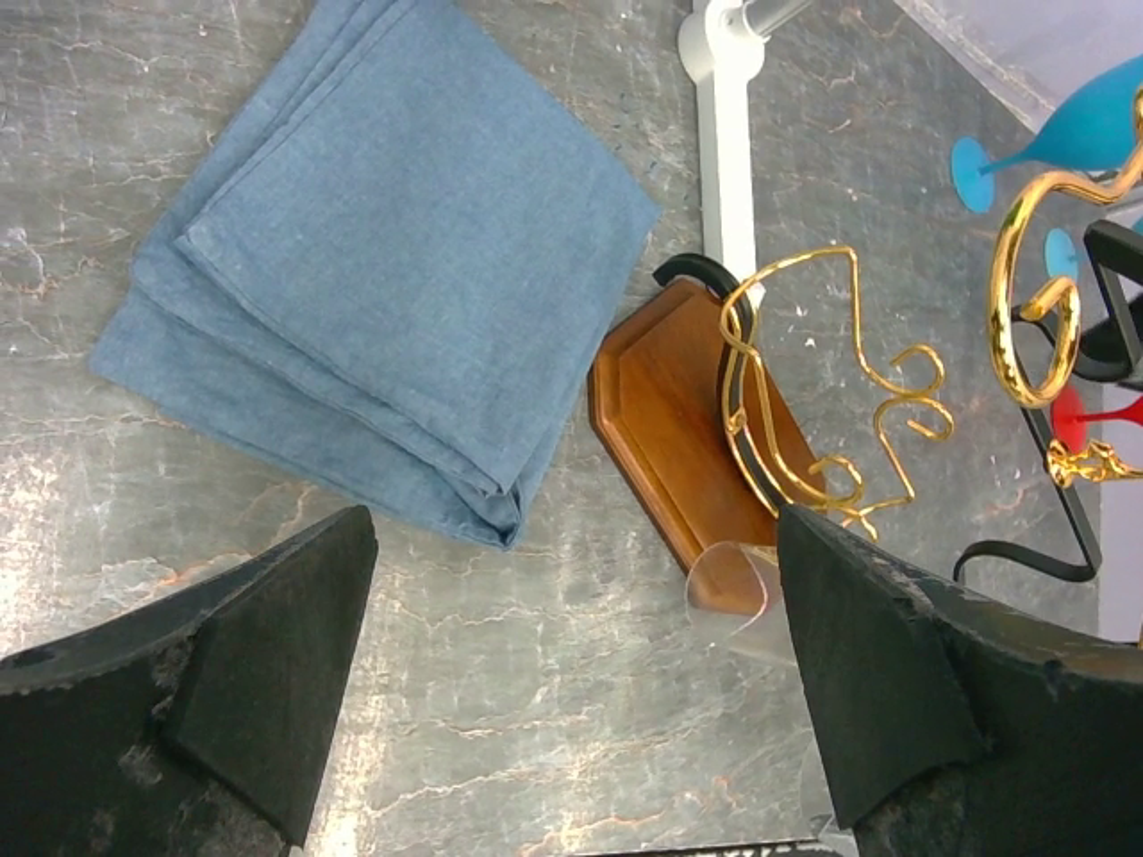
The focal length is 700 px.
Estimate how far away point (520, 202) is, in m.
0.38
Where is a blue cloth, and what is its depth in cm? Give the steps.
Position in the image: (375, 293)
Edges: (204, 162), (600, 339)
Span in pixels = sqrt((600 - 204)**2 + (339 - 162)**2) = 434 px
Actual span ~ 20.7 cm
Distance = focal length * actual span / span in pixels = 700 * 20.7 / 434 = 33.4 cm
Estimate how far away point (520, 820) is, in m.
0.36
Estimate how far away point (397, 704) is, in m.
0.34
